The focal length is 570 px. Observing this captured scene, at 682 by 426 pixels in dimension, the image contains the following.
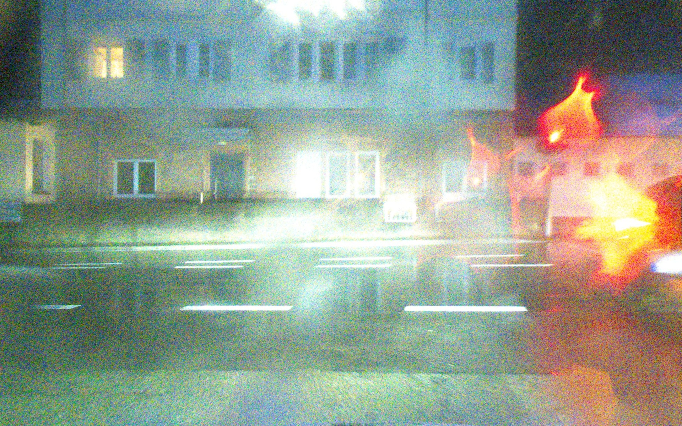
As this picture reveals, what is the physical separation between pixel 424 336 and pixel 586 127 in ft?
76.1

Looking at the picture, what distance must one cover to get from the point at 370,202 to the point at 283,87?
4.72 metres

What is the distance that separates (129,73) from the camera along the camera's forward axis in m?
19.5

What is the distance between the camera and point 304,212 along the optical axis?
1680 cm

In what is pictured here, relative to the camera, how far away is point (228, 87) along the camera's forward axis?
1952 cm

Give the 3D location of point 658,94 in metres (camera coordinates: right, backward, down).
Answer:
(15.47, -28.43, -5.44)

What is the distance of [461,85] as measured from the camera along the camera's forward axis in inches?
759

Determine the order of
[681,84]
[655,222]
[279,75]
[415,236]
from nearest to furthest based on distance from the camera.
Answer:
1. [655,222]
2. [415,236]
3. [279,75]
4. [681,84]

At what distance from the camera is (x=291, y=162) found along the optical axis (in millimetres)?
19430

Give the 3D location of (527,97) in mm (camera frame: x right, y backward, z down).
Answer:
(8928, -28300, -5252)

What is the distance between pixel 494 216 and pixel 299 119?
23.6 ft

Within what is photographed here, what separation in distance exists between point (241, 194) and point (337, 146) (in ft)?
12.1

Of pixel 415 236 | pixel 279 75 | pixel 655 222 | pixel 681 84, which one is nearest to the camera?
pixel 655 222

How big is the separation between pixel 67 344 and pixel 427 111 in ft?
47.8

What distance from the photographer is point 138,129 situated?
19.7m

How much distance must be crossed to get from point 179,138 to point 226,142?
2.02 meters

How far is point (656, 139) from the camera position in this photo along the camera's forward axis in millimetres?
26232

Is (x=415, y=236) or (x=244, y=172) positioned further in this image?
(x=244, y=172)

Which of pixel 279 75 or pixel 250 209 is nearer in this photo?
pixel 250 209

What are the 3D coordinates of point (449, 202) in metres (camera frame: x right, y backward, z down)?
(3.52, -19.55, -0.22)

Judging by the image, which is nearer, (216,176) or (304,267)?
(304,267)

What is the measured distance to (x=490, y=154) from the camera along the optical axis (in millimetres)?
19556

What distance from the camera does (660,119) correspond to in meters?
26.5
